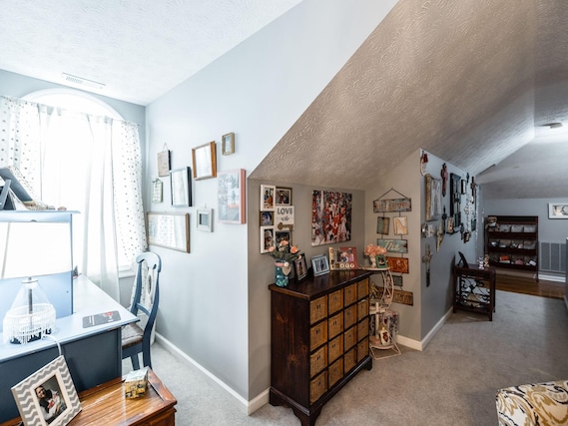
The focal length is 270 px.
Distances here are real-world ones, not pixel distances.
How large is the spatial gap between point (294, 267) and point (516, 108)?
3117 millimetres

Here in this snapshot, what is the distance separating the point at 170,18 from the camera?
170cm

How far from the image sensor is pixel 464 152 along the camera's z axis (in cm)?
359

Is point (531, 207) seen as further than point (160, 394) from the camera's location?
Yes

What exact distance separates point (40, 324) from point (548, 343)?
4.43m

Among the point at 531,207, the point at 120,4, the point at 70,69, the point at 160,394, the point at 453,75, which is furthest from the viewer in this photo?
the point at 531,207

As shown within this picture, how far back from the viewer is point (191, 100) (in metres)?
2.45

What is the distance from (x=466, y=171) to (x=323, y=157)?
12.2 ft

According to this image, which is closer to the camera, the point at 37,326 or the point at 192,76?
the point at 37,326

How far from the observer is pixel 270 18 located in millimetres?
1728

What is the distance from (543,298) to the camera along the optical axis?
439 centimetres

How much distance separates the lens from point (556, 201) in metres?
5.55

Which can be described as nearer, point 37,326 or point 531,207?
point 37,326

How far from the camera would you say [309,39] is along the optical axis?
5.13 feet

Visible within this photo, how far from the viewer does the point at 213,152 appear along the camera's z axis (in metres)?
2.18

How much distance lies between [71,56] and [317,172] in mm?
2118

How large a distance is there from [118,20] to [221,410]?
8.92 feet

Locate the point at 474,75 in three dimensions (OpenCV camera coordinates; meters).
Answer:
(1.43, -1.04, 2.05)

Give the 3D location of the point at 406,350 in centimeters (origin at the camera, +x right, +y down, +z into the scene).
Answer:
(125, 141, 278)

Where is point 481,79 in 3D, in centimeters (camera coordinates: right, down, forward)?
(156, -106, 215)

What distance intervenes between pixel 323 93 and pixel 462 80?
1.25 m

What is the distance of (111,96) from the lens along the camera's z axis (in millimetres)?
2859

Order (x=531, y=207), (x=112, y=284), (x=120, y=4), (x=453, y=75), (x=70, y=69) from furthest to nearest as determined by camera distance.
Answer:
(x=531, y=207), (x=112, y=284), (x=70, y=69), (x=453, y=75), (x=120, y=4)
